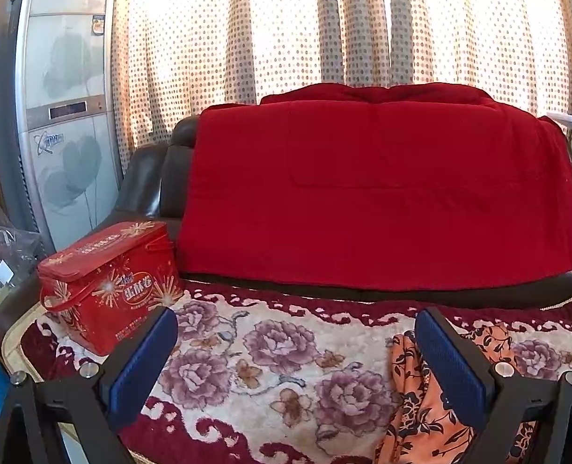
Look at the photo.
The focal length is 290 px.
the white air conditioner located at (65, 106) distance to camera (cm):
84
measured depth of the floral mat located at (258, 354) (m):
0.49
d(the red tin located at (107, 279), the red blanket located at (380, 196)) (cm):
65
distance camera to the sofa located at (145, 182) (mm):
1047
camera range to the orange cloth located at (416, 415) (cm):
29
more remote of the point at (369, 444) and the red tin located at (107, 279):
red tin located at (107, 279)
